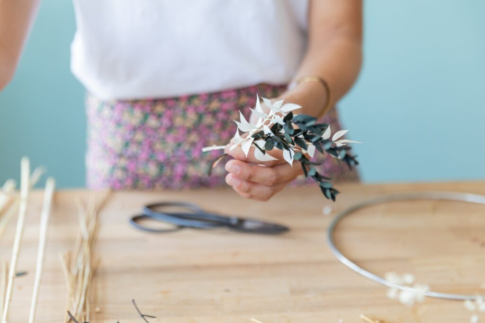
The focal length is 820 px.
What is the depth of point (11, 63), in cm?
106.9
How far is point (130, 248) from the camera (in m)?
1.016
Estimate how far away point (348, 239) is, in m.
1.039
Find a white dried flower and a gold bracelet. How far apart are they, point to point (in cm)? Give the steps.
White dried flower: at (266, 126), depth ≈ 82.1 cm
Gold bracelet: at (317, 81), depth ≈ 107.1 cm
Offset across the image ≈ 10.1 cm
Depth offset = 107.1 - 82.1 = 25.0 cm
Distance = √(offset across the image² + depth offset²) = √(10.1² + 25.0²) = 27.0 cm
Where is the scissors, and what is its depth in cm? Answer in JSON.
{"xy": [200, 219], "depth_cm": 107.1}
